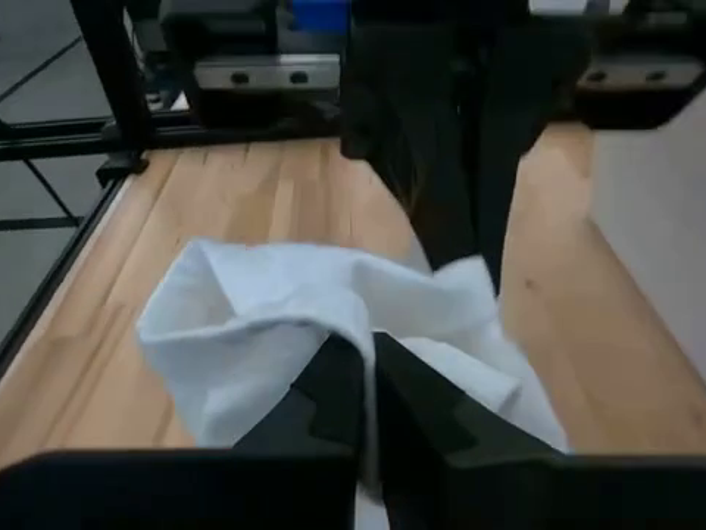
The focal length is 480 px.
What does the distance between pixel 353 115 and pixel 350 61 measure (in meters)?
0.02

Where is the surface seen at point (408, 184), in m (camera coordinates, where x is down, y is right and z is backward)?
(-0.025, 0.017, -0.149)

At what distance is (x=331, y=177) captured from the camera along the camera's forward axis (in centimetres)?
52.3

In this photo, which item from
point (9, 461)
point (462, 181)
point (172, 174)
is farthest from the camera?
point (172, 174)

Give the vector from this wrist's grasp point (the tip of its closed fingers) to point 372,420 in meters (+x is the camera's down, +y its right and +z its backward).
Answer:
(0.011, 0.002, 0.018)

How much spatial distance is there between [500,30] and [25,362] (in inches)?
15.13

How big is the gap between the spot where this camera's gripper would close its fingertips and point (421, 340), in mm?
17

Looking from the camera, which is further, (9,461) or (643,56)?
(9,461)

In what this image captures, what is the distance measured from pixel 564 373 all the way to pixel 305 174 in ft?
1.09

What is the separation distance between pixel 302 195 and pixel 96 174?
10.47 inches

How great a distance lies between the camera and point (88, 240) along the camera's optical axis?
1.499 ft

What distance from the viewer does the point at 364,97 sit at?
0.15 meters

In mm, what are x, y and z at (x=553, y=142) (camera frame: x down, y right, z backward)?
(-137, 222, -547)

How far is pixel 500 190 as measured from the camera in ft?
0.45

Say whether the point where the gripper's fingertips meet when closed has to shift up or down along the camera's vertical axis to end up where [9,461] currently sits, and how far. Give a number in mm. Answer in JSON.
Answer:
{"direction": "down", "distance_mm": 107}

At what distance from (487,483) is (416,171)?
0.10 metres

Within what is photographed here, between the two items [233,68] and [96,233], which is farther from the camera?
[96,233]

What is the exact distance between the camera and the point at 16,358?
346 mm

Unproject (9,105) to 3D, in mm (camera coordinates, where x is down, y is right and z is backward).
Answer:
(-881, -1892, -2458)

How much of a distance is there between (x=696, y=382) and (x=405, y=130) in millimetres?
287

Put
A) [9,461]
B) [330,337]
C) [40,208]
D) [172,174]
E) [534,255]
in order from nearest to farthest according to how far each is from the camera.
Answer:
[330,337] < [9,461] < [534,255] < [172,174] < [40,208]

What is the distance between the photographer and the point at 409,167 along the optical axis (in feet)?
0.47

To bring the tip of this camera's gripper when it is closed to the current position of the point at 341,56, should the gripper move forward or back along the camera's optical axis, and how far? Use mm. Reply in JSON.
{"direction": "forward", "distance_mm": 40}

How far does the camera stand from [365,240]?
0.44 metres

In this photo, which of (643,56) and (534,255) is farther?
(534,255)

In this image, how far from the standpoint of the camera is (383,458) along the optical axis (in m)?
0.09

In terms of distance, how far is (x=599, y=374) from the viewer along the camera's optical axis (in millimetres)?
322
